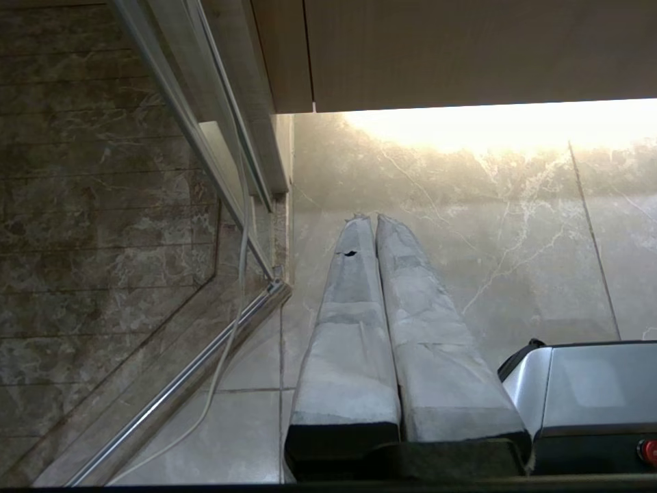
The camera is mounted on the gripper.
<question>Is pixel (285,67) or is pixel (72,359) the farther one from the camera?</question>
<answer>Pixel (72,359) is deeper.</answer>
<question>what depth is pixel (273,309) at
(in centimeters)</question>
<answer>Roughly 78.2 centimetres from the viewpoint.</answer>
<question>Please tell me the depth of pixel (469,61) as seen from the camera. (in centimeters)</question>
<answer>Pixel (469,61) sits about 60.7 centimetres away.</answer>
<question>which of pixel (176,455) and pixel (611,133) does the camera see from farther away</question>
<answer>That would be pixel (611,133).</answer>
